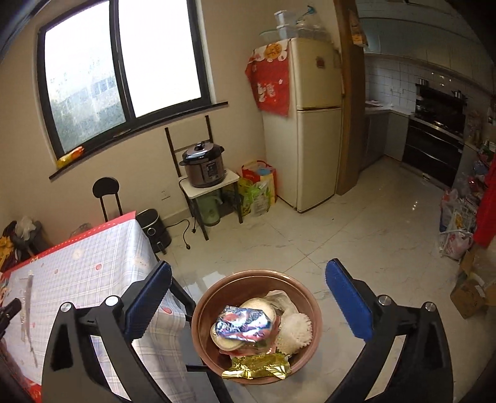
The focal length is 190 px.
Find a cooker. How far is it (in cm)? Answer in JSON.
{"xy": [202, 160], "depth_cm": 115.6}
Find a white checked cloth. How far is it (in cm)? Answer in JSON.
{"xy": [95, 267], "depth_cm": 41.8}
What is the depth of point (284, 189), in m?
1.661
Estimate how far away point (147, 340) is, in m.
0.250
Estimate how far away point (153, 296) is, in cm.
8.4
